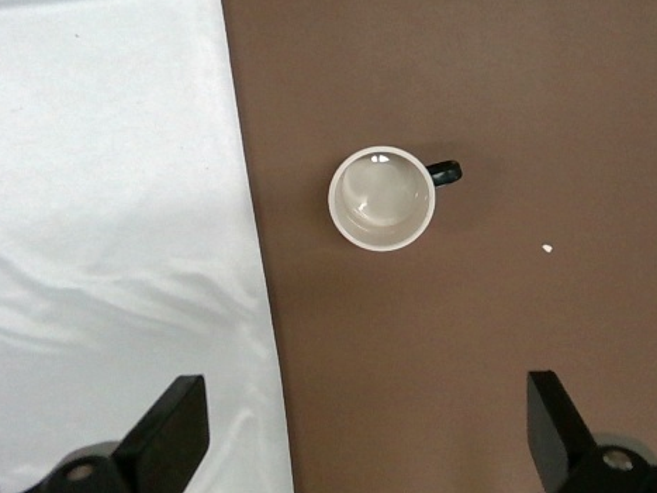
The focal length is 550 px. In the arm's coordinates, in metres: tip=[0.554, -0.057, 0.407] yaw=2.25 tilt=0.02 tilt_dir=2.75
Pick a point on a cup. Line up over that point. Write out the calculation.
Cup: at (380, 188)
Spot straight below the gripper: (384, 197)
Gap right in the picture ~ -0.005 m
Gap up in the picture ~ 0.010 m
Picture right, in the arm's axes = (cos(yaw), sin(yaw)) = (cos(2.25), sin(2.25)) = (-0.628, 0.778)
Picture up, in the arm's axes = (-sin(yaw), cos(yaw)) = (-0.778, -0.628)
Move = gap right * picture right + gap up * picture up = -0.005 * (-0.628, 0.778) + 0.010 * (-0.778, -0.628) = (-0.005, -0.010) m
Goal = tip + move = (0.554, -0.057) + (-0.005, -0.010) = (0.549, -0.067) m
Length of the move = sqrt((-0.005)**2 + (-0.010)**2) = 0.011 m
Lined up before moving (within 0.02 m)? 0.011 < 0.02, so yes
